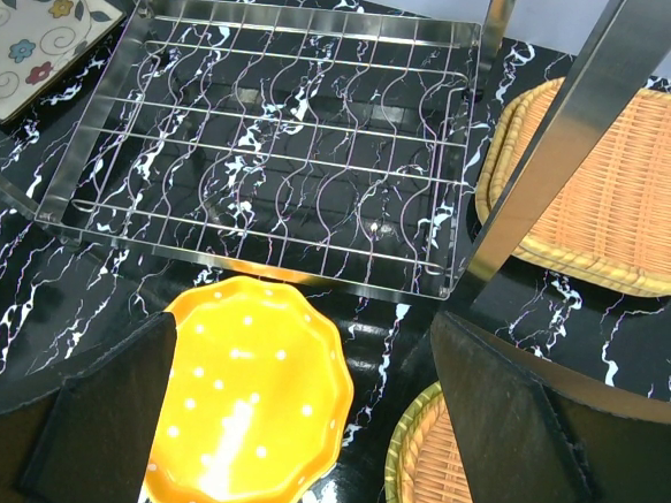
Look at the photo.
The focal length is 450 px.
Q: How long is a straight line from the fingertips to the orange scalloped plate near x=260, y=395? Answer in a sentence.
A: The orange scalloped plate near x=260, y=395 lies roughly 0.241 meters from the fingertips.
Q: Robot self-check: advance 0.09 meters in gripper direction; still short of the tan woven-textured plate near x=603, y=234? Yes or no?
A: Yes.
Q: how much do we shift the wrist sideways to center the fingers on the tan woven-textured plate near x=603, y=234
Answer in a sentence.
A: The off-center distance of the tan woven-textured plate near x=603, y=234 from the gripper centerline is 0.260 meters to the right.
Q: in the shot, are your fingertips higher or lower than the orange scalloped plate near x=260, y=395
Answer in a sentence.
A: In the shot, the fingertips appear higher than the orange scalloped plate near x=260, y=395.
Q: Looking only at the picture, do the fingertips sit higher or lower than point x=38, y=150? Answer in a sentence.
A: In the picture, the fingertips appear lower than point x=38, y=150.
